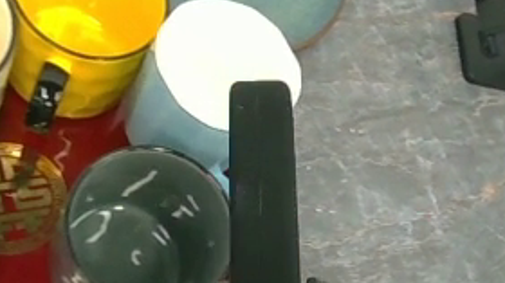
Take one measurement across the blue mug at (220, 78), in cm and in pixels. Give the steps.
True size ≈ 9.1 cm
Endpoints: (184, 153), (255, 9)
Apparent size = √((255 − 184)² + (153 − 9)²) = 161 px
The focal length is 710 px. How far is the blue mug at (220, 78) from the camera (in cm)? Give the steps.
Distance = focal length × true size ÷ apparent size = 710 × 9.1 ÷ 161 = 40.1 cm
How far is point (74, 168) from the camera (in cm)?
44.4
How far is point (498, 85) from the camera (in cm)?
63.6
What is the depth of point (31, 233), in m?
0.42
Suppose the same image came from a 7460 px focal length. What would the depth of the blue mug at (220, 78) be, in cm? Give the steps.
Distance = focal length × true size ÷ apparent size = 7460 × 9.1 ÷ 161 = 421.7 cm
